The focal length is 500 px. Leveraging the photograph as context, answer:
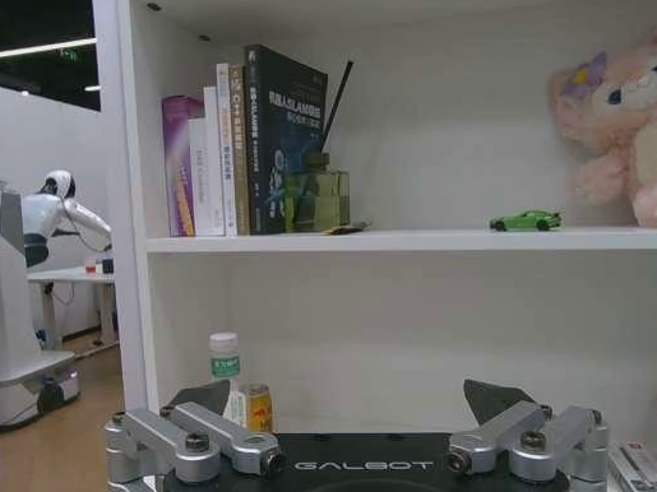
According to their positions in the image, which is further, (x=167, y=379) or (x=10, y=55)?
(x=10, y=55)

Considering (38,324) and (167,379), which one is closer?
(167,379)

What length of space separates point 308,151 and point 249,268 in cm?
24.9

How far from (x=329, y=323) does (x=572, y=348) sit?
397 millimetres

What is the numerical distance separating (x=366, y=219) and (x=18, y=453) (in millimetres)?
2436

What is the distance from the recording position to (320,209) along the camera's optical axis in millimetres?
741

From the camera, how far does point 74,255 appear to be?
14.541ft

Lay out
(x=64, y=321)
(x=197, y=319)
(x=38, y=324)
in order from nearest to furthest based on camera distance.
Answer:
(x=197, y=319) → (x=38, y=324) → (x=64, y=321)

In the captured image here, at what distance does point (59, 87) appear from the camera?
6.11 meters

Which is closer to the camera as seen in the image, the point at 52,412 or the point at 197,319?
the point at 197,319

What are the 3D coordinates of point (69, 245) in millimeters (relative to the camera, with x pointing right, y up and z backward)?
(-2297, 6, -4384)

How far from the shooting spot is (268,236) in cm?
67.5

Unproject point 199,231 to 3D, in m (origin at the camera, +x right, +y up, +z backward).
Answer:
(-0.192, 0.022, -0.741)

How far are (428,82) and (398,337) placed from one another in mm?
421

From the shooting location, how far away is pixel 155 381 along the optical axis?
2.343ft

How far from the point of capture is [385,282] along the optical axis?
2.804 ft

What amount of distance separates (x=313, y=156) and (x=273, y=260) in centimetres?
24.2

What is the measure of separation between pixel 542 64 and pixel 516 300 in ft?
1.18

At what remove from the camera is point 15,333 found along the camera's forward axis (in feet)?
8.71

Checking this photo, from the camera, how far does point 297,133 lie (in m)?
0.79

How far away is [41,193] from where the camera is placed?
10.066 ft

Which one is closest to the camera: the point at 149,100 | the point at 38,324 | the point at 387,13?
the point at 149,100

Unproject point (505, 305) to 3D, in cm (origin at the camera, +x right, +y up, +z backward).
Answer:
(28.4, -9.5, -80.2)
